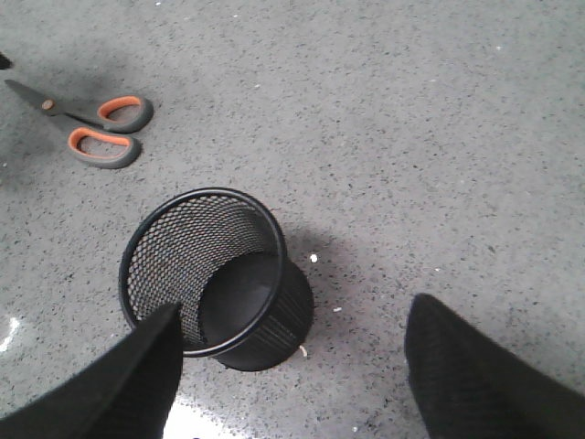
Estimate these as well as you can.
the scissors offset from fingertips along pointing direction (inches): 13.3
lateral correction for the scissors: left
